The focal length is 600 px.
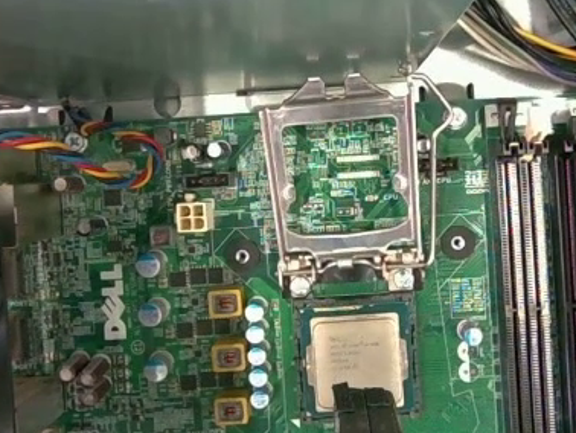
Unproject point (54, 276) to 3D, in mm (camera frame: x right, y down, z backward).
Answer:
(-82, 21, -220)

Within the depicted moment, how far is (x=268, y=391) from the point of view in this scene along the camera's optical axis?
21.4 centimetres

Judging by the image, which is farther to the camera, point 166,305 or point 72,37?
point 166,305

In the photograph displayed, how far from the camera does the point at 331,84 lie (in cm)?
18.7

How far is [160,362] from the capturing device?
21.1 cm

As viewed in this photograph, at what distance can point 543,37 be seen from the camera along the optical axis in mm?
208

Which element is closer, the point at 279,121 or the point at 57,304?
the point at 279,121

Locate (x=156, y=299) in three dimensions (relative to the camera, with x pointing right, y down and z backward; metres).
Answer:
(-0.045, 0.029, -0.216)

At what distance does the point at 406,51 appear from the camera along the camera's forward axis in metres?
0.157

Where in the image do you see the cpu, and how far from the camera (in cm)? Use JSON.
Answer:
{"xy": [358, 357], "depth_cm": 20.7}

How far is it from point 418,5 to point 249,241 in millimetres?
118

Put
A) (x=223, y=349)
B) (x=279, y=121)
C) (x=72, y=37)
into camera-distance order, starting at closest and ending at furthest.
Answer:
(x=72, y=37) < (x=279, y=121) < (x=223, y=349)

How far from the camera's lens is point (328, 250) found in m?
0.207

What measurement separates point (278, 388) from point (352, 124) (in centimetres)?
9.6

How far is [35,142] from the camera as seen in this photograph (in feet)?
0.463

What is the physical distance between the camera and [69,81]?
178mm

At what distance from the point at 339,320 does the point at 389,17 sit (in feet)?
0.373
